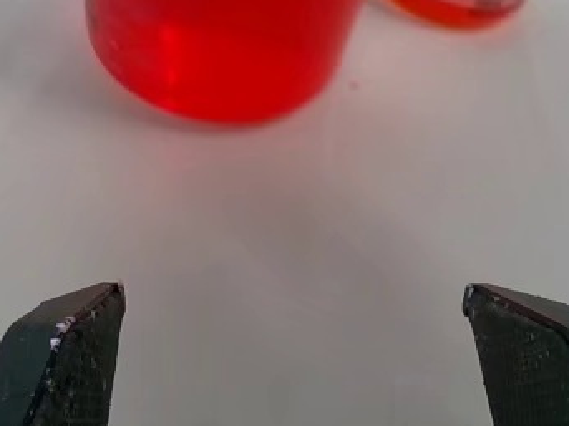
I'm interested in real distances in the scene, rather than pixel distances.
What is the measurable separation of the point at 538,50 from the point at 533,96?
0.028m

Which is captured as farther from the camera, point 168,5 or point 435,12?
point 435,12

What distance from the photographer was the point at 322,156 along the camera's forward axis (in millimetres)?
191

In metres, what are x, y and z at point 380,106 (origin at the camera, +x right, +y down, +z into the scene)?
(0.030, -0.033, 0.210)

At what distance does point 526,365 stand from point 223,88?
12.1cm

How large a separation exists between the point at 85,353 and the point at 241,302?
0.072m

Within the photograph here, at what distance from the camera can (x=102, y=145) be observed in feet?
0.587

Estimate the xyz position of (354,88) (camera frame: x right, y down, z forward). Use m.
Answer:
(0.022, -0.039, 0.213)

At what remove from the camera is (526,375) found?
85 mm

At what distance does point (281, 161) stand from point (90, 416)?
0.384ft

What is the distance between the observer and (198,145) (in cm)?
18.5

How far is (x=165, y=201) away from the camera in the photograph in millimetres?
170

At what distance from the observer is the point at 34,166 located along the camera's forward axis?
0.557ft

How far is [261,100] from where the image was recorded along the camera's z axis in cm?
18.9

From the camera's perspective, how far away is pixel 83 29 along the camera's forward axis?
0.681 ft

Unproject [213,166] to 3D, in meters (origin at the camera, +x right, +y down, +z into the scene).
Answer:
(-0.020, -0.013, 0.181)

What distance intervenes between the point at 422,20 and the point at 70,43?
12.4 centimetres

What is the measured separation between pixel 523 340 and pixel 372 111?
0.427ft

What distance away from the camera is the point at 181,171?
0.178m
